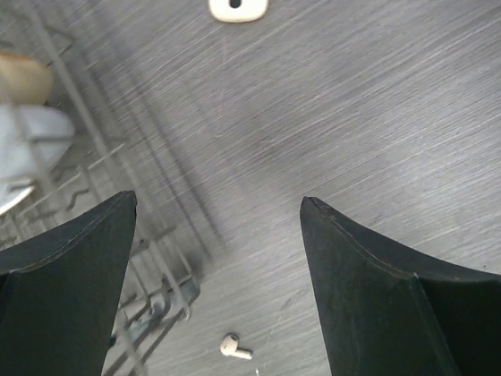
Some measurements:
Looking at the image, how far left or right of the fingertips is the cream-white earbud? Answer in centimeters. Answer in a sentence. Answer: The side offset from the fingertips to the cream-white earbud works out to 0.8 cm right.
